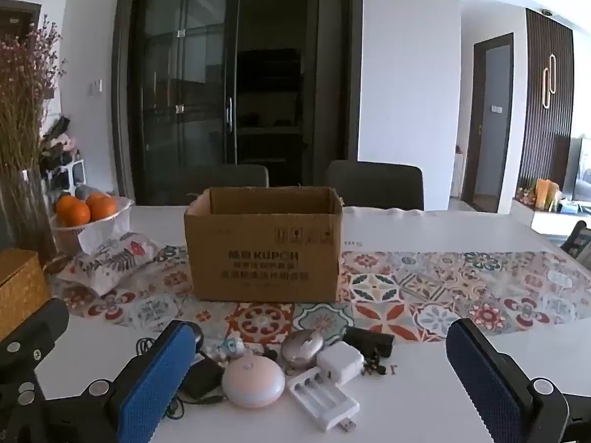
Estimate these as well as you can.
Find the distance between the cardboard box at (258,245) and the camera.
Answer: around 42.5cm
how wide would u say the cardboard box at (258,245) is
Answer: around 22.6cm
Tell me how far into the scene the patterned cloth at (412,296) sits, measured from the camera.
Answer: around 50.0cm
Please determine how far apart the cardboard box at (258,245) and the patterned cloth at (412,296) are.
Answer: around 27.2cm
